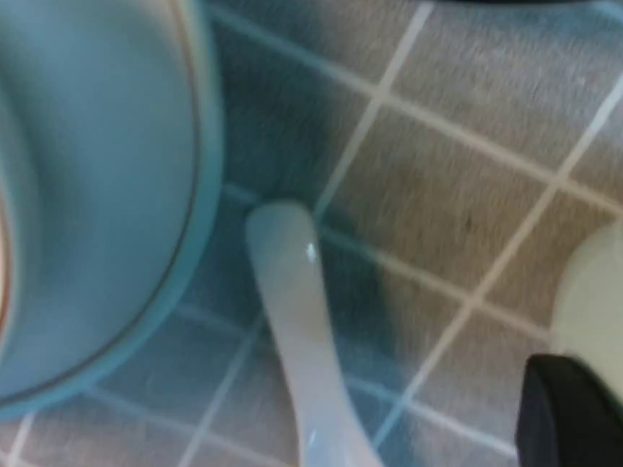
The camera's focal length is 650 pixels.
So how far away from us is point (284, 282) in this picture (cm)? 17.6cm
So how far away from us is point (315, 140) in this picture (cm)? 16.5cm
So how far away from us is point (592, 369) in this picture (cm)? 10.7cm
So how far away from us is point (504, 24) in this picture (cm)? 14.9cm
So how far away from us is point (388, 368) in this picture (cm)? 19.1cm
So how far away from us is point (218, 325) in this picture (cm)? 19.1cm
